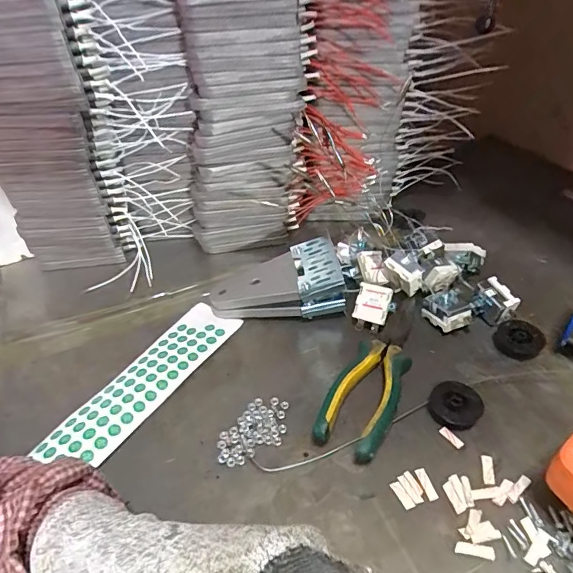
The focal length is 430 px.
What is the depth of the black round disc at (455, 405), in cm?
34.4
